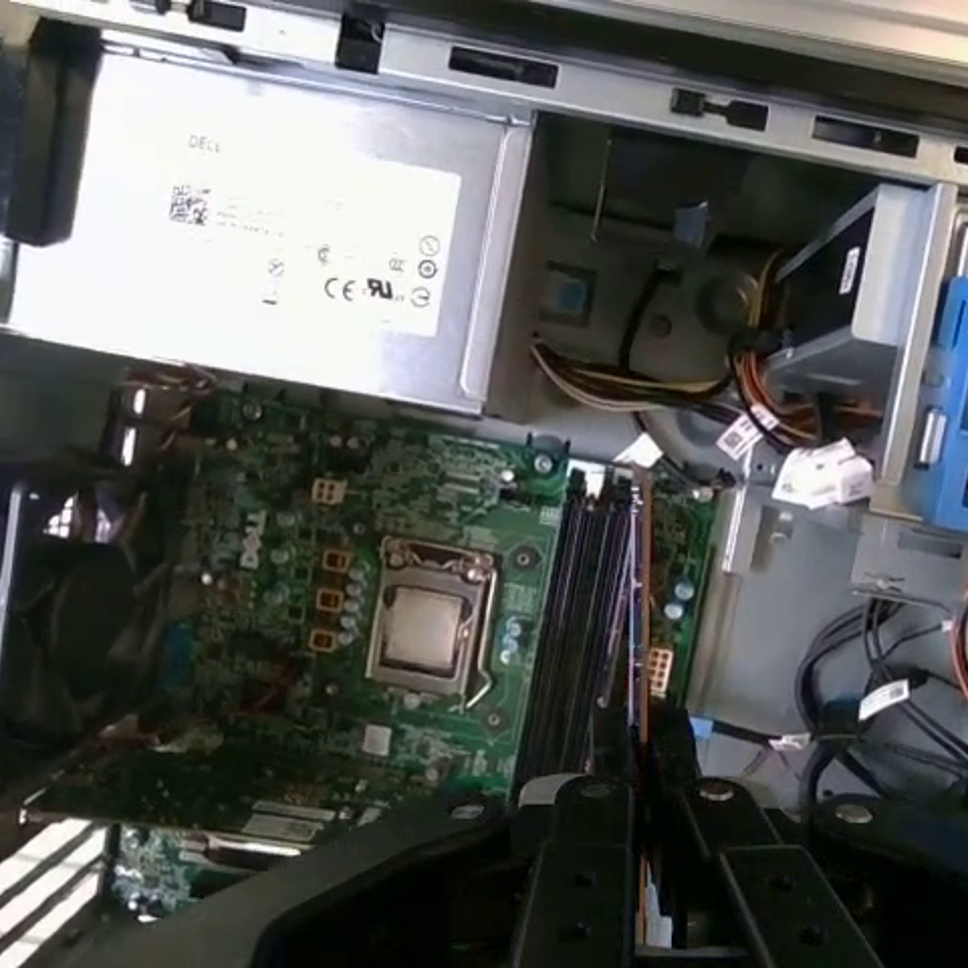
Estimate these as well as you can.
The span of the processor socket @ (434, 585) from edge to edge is 0.049 m.
